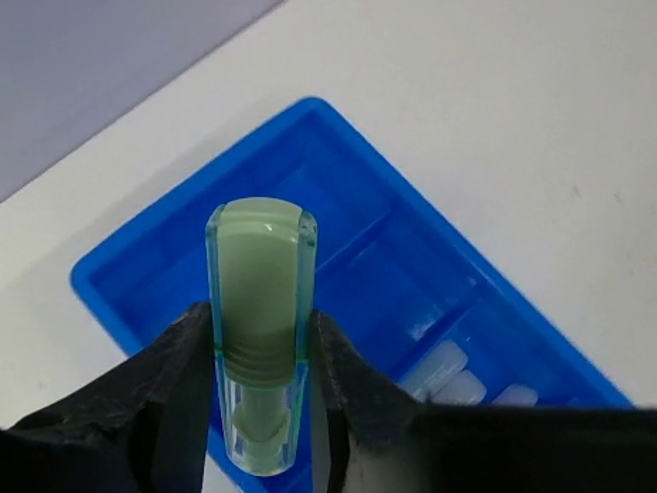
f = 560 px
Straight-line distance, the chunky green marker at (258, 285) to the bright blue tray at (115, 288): 24.5 centimeters.
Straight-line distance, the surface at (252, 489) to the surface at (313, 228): 19.7 centimeters.
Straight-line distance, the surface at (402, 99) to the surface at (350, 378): 42.2 centimeters.
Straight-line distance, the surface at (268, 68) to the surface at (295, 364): 37.7 centimeters.
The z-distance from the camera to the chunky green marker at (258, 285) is 13.7 centimeters.
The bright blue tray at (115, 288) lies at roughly 34.9 centimeters from the camera.
